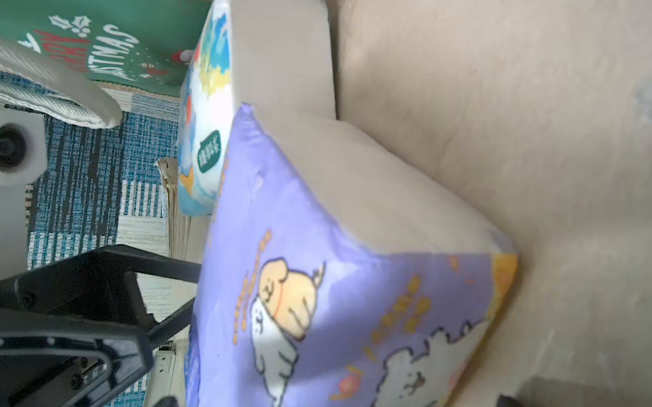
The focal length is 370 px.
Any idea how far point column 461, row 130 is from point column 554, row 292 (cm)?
Approx. 5.3 centimeters
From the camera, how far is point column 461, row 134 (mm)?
Approx. 117 millimeters
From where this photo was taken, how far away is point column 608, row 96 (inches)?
Approx. 3.2 inches
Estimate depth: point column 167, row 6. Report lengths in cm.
Approx. 21.4 centimeters
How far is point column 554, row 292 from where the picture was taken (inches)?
Approx. 3.4 inches
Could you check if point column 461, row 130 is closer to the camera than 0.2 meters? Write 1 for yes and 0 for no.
1
